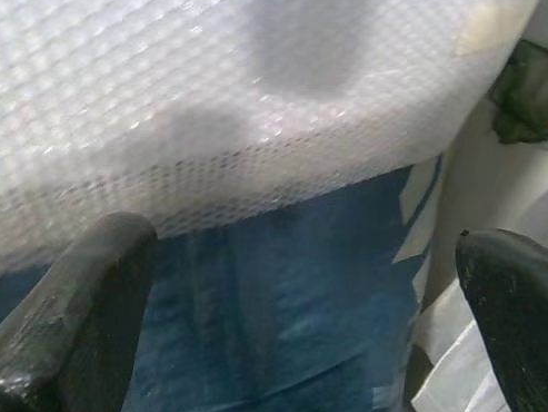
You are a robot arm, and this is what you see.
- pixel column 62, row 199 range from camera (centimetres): 23.6
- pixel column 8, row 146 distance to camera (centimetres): 20.3
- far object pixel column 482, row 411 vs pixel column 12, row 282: pixel column 482, row 411
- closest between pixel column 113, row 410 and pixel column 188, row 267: pixel column 113, row 410
